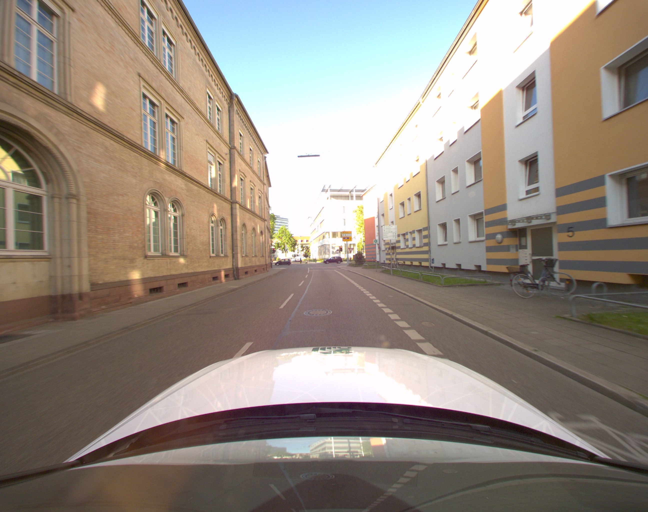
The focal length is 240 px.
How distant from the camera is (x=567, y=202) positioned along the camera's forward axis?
24.1 ft

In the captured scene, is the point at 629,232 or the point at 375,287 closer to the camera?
the point at 629,232

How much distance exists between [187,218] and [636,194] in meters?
16.4

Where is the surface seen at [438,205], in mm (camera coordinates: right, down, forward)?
(7037, -3112, 15518)

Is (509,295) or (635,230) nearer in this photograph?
(635,230)

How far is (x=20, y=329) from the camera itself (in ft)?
19.0

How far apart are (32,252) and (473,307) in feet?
37.7

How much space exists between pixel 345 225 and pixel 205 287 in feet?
205

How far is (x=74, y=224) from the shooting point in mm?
6743

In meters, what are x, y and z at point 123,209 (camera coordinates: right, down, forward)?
(-7.21, -1.58, 8.54)

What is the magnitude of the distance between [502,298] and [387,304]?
3319 mm

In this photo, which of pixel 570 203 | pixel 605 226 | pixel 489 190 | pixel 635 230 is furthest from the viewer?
pixel 489 190

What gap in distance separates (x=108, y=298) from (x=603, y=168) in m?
14.7

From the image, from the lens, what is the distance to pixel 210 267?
1484 cm

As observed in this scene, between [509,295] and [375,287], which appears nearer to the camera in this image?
[509,295]

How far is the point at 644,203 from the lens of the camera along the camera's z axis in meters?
5.85

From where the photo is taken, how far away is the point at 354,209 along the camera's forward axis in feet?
205

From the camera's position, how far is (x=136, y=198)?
30.0 feet

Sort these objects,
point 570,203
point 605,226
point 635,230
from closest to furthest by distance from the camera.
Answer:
point 635,230, point 605,226, point 570,203

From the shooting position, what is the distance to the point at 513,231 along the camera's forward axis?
978 centimetres

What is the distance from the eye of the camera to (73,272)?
6.73 m

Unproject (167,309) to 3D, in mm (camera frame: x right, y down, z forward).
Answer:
(-5431, 1813, 8165)

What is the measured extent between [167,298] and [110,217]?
3.76 metres
